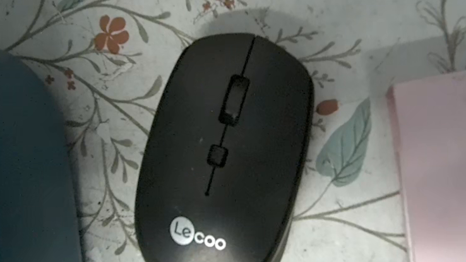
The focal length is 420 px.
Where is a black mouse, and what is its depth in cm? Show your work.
Position in the image: (225, 153)
Edge pixels: (144, 149), (298, 186)
Span in pixels = √((298 - 144)² + (186 - 149)²) = 158 px
Actual span ≈ 5.7 cm
Depth = focal length · actual span / span in pixels = 420 · 5.7 / 158 = 15.2 cm
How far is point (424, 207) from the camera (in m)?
0.146
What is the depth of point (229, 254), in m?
0.148
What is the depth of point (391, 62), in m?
0.160
